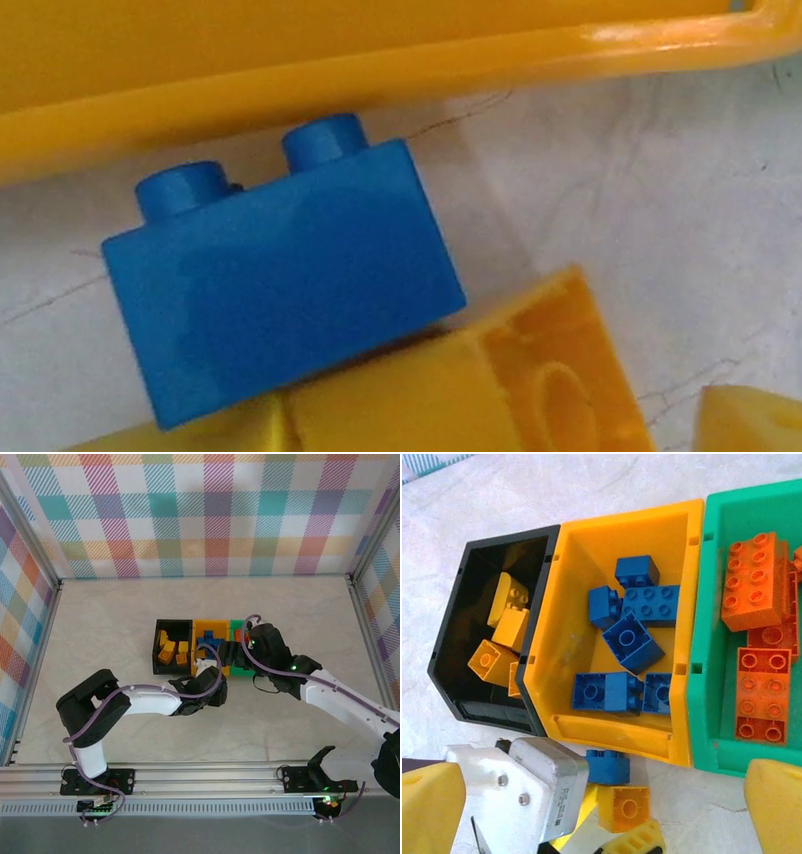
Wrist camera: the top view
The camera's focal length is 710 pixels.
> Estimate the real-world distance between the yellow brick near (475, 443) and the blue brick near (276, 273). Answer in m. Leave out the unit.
0.027
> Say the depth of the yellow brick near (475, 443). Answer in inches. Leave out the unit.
2.9
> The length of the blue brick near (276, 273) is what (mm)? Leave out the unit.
31
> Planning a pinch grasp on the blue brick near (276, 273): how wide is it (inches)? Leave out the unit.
0.8
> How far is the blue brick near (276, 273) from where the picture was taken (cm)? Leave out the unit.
7.0
